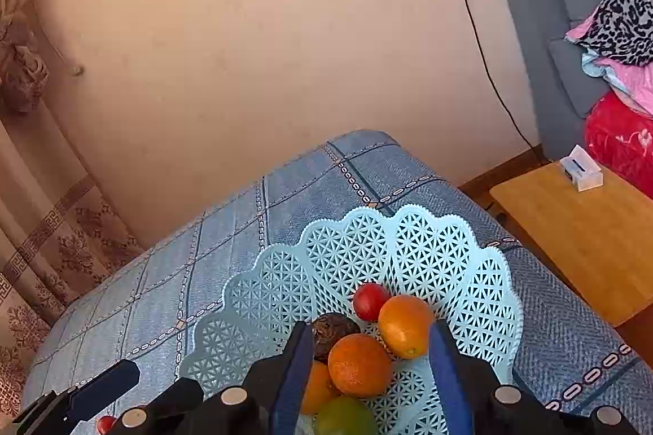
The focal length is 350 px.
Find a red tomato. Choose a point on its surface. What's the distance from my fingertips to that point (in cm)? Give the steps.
Where the fingertips would meet: at (372, 336), depth ~ 12.9 cm
Red tomato: at (368, 297), depth ~ 24.0 cm
Forward = object depth - fingertip depth = 24.0 - 12.9 = 11.1 cm
Right of the fingertips ~ -0.2 cm
Down from the fingertips ~ 0.3 cm
Straight-line distance = sqrt(forward**2 + right**2 + down**2) = sqrt(11.1**2 + (-0.2)**2 + 0.3**2) = 11.1 cm
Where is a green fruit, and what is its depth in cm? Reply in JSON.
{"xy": [343, 425], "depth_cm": 16.3}
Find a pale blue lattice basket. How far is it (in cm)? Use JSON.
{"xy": [412, 251], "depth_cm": 25.0}
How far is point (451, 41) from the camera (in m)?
1.128
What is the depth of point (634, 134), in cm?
87.8
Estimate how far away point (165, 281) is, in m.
0.434
